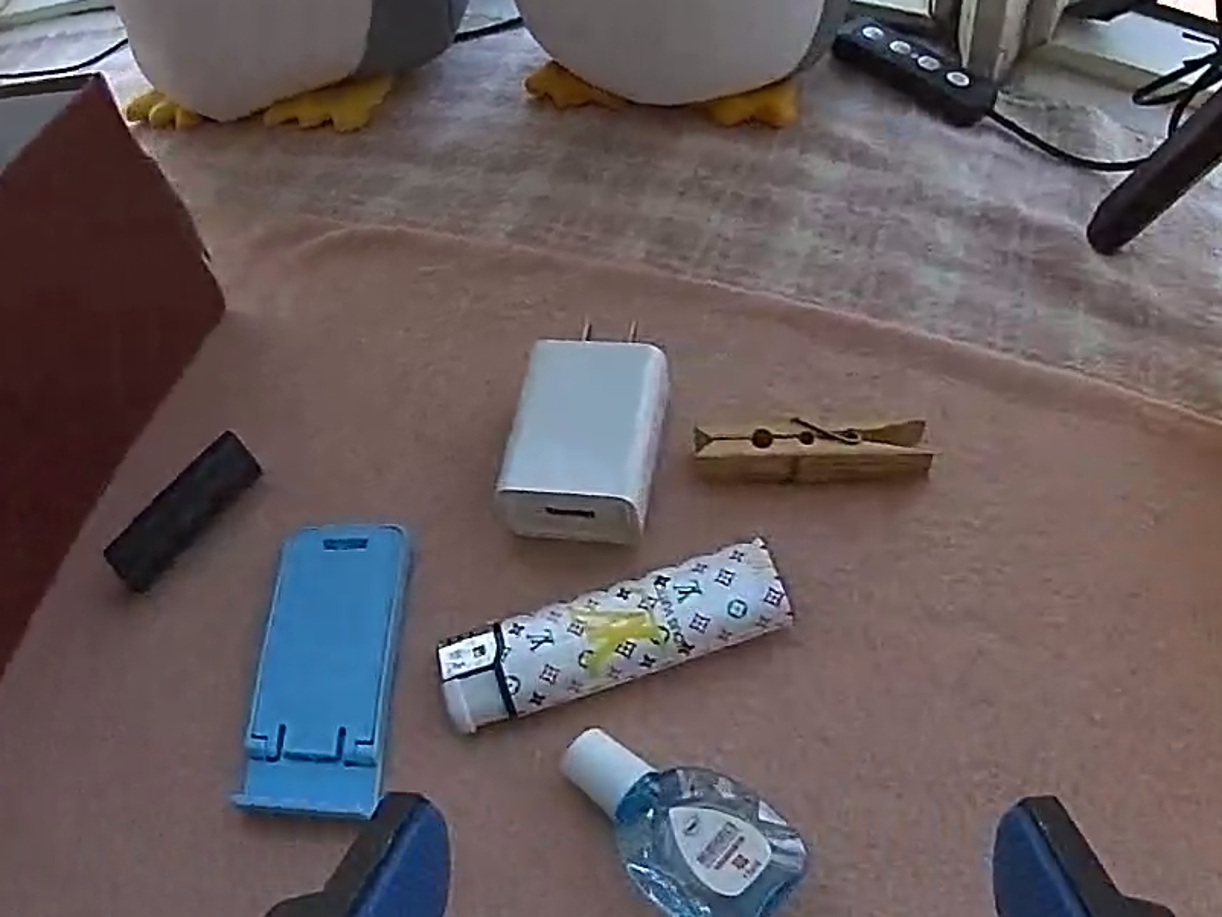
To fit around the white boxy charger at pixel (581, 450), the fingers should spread 4 centimetres.
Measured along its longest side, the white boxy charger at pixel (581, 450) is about 5 centimetres.
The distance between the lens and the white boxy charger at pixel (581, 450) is 22 centimetres.
